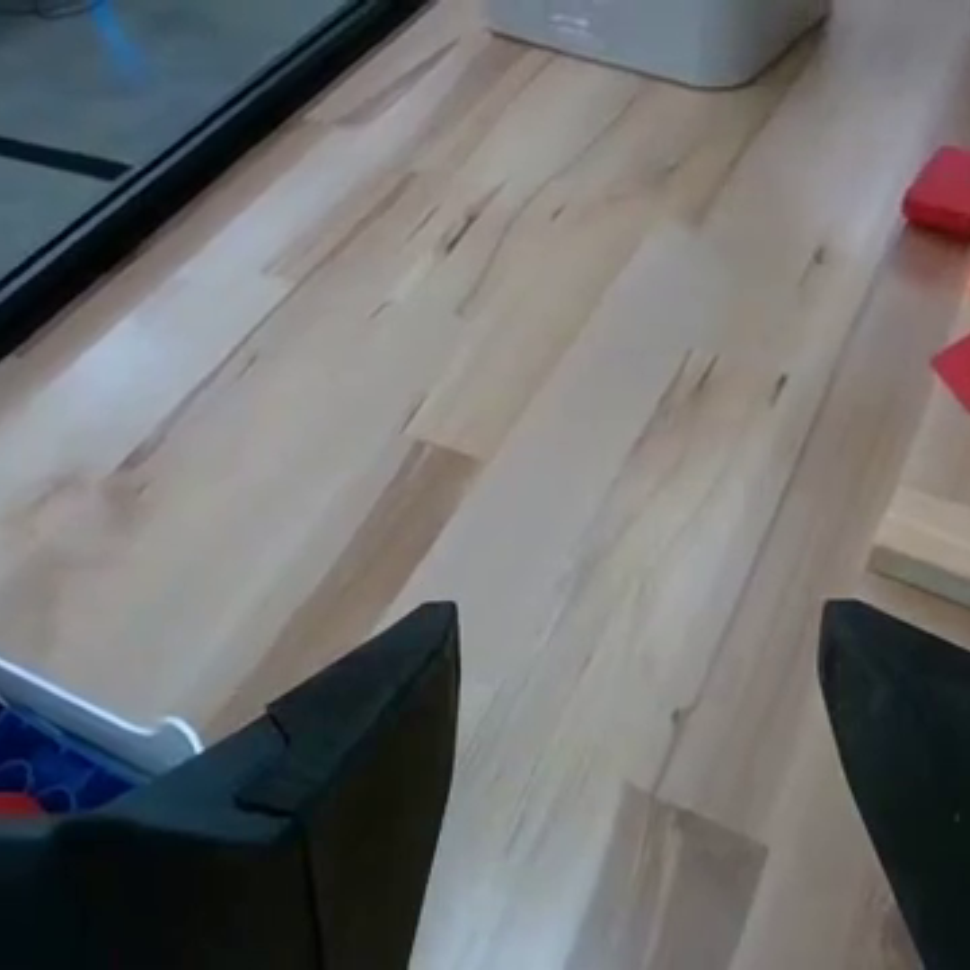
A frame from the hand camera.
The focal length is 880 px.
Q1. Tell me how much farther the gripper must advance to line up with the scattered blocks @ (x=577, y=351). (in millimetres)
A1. approximately 241 mm

